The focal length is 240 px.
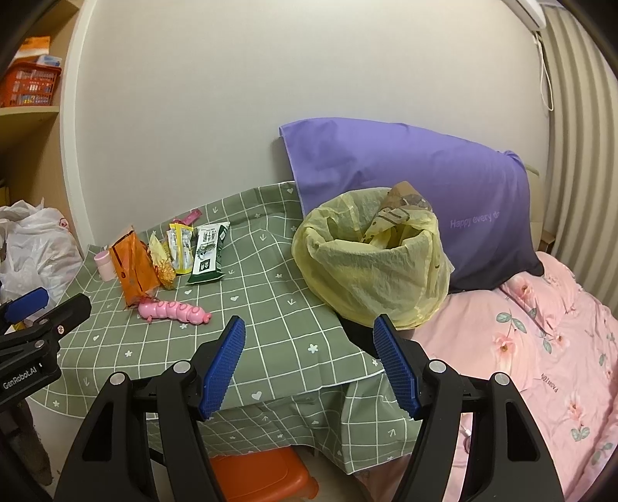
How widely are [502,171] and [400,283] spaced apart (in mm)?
795

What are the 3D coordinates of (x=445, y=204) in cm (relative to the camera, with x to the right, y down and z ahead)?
(38.5, -15.6, 58.1)

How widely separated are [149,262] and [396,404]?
21.39 inches

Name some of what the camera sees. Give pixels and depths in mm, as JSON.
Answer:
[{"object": "purple pillow", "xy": [444, 173], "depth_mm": 556}]

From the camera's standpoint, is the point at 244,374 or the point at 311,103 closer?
the point at 244,374

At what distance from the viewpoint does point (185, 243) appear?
1.623ft

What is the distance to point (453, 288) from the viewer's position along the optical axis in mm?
654

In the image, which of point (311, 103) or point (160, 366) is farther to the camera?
point (311, 103)

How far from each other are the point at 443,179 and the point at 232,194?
0.57 metres

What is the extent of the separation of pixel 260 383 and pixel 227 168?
1.583ft

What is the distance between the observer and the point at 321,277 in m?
0.36

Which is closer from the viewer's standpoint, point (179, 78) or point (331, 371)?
point (331, 371)

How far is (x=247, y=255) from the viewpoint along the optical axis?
50.7 cm

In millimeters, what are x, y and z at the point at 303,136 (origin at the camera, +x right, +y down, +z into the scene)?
(-13, -288, 508)

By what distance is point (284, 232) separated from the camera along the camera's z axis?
0.57 metres

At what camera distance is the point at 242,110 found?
47.8 cm

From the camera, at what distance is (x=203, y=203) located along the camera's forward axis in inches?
21.93

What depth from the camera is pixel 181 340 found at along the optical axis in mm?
314
